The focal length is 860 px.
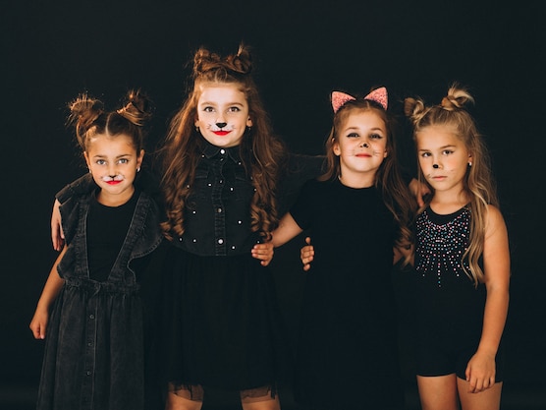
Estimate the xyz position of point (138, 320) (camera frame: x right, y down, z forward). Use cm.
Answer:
(-49, 42, 312)

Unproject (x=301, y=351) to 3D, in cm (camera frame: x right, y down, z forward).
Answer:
(11, 54, 315)

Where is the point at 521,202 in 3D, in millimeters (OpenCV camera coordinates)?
(1159, -14, 3996)

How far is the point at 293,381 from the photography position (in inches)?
127

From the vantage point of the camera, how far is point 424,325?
119 inches

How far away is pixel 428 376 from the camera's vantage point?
300 cm

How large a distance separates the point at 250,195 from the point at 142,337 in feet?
2.15

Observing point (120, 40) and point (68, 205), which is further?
point (120, 40)

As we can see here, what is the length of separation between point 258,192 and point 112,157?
0.55m

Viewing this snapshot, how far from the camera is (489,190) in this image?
119 inches

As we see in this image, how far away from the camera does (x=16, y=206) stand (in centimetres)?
411

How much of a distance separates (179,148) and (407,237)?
911 millimetres

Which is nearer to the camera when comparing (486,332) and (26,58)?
(486,332)

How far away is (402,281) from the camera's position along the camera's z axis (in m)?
4.14

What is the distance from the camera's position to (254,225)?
3.17 meters

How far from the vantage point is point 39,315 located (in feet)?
10.6

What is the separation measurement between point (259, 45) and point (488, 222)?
1509 millimetres

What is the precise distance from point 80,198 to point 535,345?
88.0 inches

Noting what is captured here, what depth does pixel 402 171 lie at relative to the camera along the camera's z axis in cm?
323

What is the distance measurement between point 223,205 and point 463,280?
90 cm

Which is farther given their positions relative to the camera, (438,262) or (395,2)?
(395,2)
